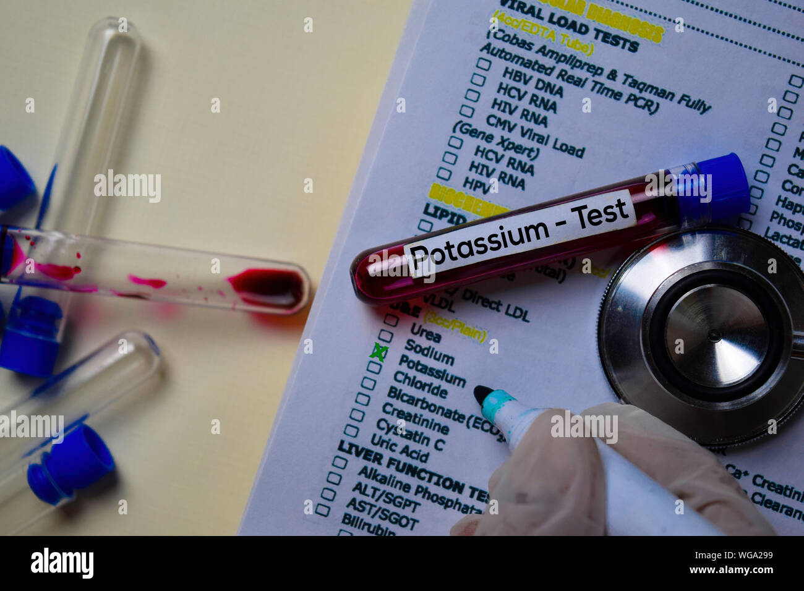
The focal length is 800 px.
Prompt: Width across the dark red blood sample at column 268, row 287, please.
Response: My estimate is 8 millimetres.

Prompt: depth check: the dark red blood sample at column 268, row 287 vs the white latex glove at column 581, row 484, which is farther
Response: I think the dark red blood sample.

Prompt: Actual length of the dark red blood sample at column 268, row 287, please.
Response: About 17 millimetres.

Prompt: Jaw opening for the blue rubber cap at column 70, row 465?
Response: Approximately 12 millimetres.

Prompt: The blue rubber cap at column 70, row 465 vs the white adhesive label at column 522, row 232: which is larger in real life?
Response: Probably the white adhesive label.

